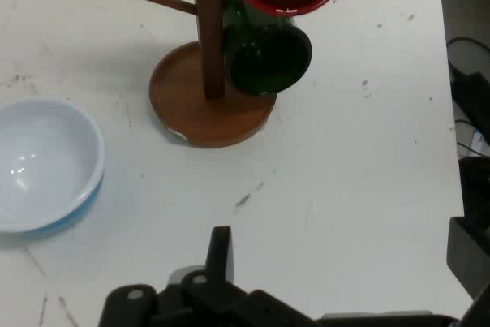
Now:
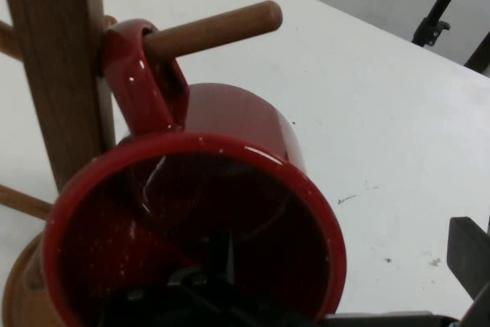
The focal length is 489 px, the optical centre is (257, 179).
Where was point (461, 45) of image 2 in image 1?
out of view
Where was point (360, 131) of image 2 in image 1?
out of view
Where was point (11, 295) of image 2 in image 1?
[156, 104]
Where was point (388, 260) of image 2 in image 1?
[380, 27]
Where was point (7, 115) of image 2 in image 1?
[90, 16]
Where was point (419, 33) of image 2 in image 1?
out of view
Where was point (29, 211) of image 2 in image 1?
[173, 4]
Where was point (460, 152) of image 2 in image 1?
out of view
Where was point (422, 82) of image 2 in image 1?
out of view
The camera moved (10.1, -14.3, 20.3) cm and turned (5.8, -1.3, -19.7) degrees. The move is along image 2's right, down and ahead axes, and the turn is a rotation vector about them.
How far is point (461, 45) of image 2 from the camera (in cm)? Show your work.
Match in image 1: out of view, so can't triangulate
Depth ≈ 104.5 cm
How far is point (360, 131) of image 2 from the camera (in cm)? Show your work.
Match in image 1: out of view, so can't triangulate
Depth ≈ 53.4 cm
